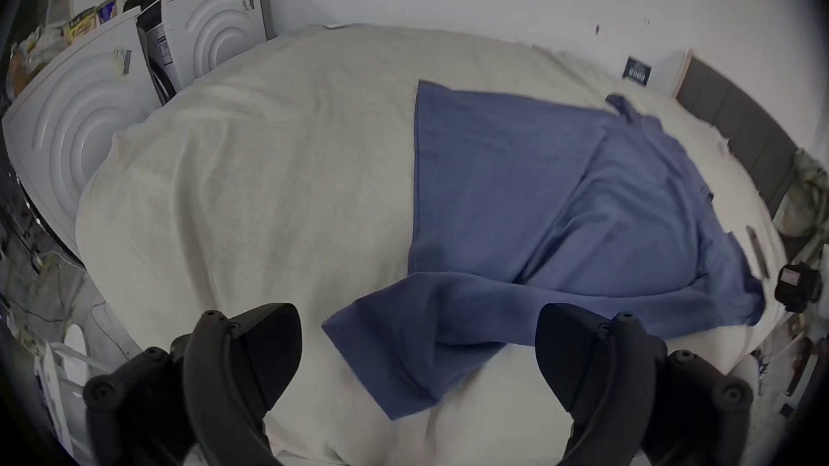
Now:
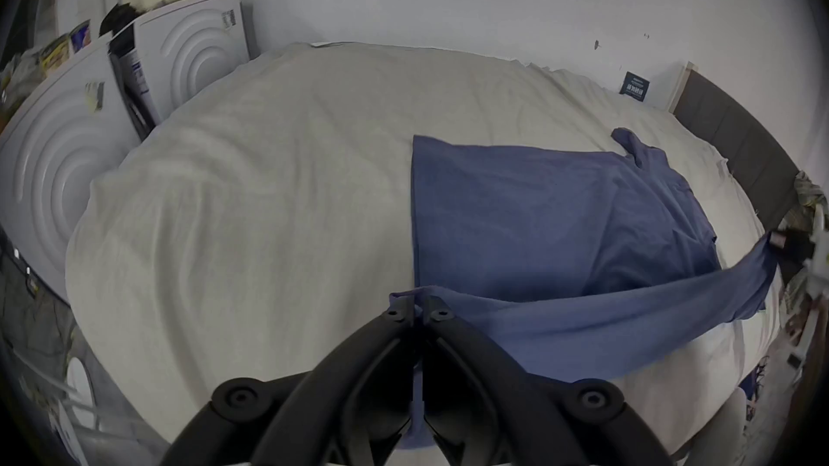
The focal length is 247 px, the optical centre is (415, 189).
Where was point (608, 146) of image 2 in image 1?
[600, 106]
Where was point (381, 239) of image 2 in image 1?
[388, 144]
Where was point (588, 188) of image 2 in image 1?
[578, 128]
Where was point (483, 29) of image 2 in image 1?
[488, 13]
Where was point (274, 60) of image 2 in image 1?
[292, 38]
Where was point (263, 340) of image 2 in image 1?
[271, 220]
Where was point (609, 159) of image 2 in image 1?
[600, 114]
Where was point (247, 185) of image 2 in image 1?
[271, 116]
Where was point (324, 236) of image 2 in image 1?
[338, 143]
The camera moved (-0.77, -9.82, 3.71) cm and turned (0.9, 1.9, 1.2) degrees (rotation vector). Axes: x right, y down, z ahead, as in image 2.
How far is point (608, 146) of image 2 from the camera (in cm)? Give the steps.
In image 1: (600, 106)
Lens distortion: too large to triangulate
Depth ≈ 42.5 cm
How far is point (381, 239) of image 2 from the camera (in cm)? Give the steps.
In image 1: (388, 144)
Lens distortion: small
With the camera's turn undone = (388, 144) rotated by (-0.9, -1.9, -1.2) degrees = (379, 148)
Parallax in y = 148 - 239 = -91 px
Pixels from centre = 148 - 189 = -41 px
Depth = (focal length · move down - pixels from centre · move ahead) / parallax = (247 · (-9.82) - (-41) · 3.71) / (-91) = (-2425.54 - (-152.11)) / (-91) = -2273.43 / (-91) = 25.0 cm
